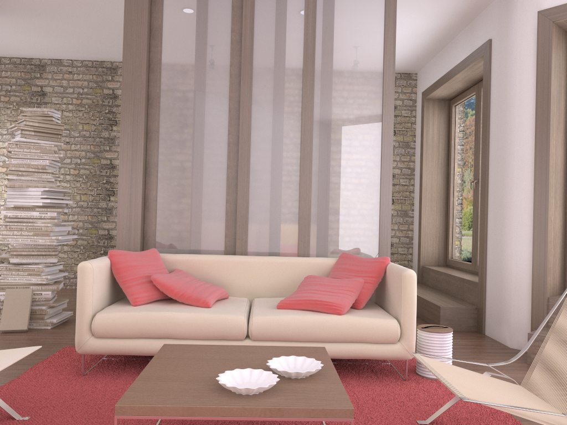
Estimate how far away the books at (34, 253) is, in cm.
476.1
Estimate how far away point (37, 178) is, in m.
4.79
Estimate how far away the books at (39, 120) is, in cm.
482.5
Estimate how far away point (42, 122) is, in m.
4.81
